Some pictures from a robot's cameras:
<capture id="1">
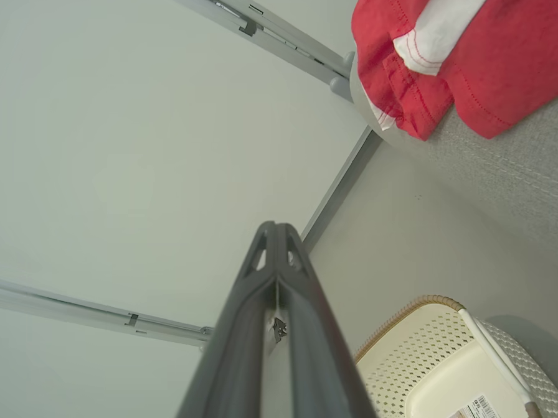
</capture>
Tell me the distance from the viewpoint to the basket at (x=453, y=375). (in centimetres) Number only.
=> 50.8
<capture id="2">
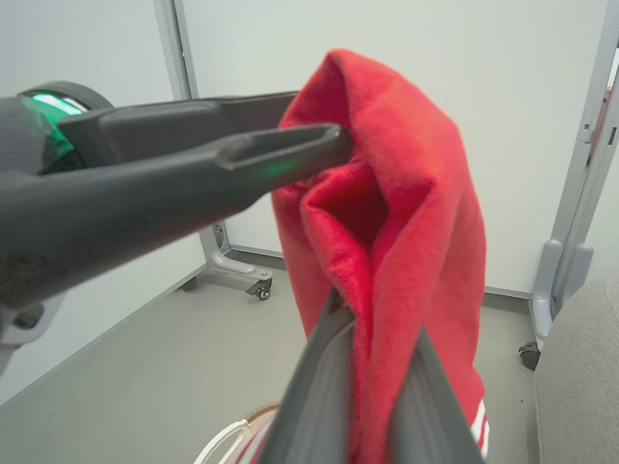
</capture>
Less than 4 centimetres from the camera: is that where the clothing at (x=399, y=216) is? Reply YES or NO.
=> NO.
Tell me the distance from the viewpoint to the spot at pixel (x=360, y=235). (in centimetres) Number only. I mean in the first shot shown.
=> 87.6
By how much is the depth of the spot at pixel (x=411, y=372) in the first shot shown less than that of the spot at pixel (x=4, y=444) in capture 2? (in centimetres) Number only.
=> 15.4
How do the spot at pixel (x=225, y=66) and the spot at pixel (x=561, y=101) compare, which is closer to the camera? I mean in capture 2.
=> spot at pixel (x=561, y=101)
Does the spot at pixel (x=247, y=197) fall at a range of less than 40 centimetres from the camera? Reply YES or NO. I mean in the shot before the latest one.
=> NO.
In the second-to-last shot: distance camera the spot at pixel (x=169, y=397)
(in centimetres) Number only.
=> 86.9
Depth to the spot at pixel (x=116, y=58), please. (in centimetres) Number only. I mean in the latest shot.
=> 77.3
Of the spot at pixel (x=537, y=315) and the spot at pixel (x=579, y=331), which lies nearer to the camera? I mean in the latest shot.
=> spot at pixel (x=579, y=331)
